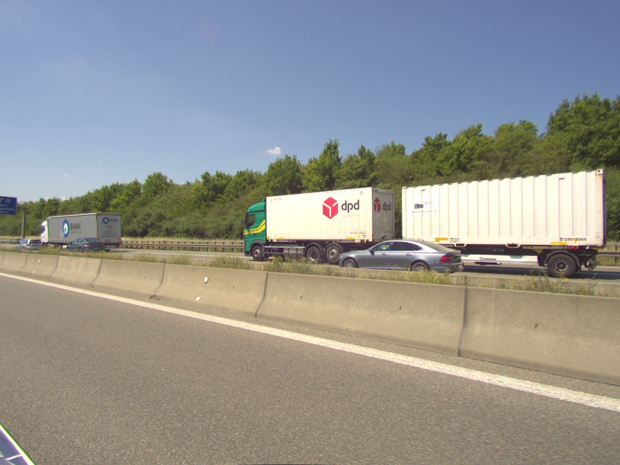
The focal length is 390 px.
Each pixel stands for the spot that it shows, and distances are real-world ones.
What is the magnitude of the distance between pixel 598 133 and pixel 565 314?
38708 millimetres

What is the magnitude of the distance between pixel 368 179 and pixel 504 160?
46.9 feet

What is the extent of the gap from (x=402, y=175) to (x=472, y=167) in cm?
709

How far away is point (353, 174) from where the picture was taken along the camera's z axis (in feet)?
151

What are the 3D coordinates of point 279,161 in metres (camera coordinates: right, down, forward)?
(-4.66, -10.58, 58.66)

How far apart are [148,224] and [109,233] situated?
26207 millimetres

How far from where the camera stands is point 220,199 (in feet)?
205

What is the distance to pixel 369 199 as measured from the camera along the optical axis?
19.7 metres

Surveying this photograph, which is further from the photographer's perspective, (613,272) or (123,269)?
(613,272)

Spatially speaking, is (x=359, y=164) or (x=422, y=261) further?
(x=359, y=164)

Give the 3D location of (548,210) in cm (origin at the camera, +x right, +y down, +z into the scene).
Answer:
(892, -81, 1503)

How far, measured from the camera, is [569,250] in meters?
15.1

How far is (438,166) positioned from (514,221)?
2801 centimetres

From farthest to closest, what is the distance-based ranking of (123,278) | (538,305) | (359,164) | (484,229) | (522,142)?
(359,164) → (522,142) → (484,229) → (123,278) → (538,305)

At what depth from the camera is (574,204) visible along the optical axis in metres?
14.6

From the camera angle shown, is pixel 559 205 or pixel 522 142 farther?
pixel 522 142

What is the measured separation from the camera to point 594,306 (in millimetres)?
4197

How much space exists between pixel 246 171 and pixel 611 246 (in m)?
66.2

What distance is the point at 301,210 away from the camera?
22.4 meters

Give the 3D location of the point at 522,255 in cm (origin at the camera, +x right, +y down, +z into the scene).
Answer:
(939, 100, 1770)

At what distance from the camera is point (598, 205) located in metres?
14.1

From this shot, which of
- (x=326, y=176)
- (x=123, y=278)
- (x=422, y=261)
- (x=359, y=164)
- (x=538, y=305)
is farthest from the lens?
(x=326, y=176)

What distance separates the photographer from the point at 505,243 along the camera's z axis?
15.9 metres
